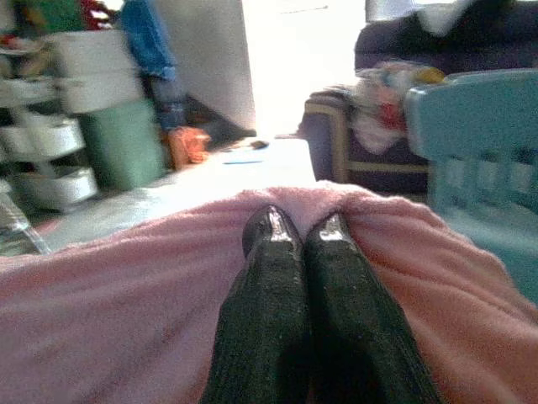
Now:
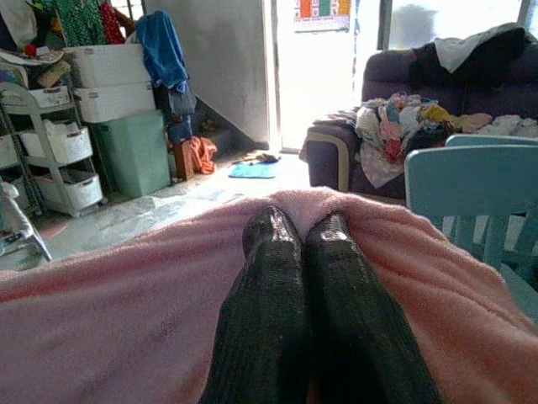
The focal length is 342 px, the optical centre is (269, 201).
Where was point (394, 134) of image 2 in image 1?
[390, 99]
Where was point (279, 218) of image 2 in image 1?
moved
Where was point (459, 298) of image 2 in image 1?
on the gripper
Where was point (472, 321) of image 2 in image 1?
on the gripper
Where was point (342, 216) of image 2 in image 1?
on the gripper
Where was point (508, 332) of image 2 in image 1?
on the gripper
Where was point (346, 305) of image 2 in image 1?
on the gripper
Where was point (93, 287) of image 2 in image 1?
on the gripper
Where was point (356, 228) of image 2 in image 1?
on the gripper
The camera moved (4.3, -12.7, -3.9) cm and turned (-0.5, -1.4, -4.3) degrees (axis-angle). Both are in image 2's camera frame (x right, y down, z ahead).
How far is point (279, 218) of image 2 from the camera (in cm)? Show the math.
In image 1: it moved, so can't triangulate
Depth ~ 9.6 cm
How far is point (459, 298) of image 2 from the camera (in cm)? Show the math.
In image 1: it moves with the camera, so can't triangulate
Depth ~ 8.6 cm
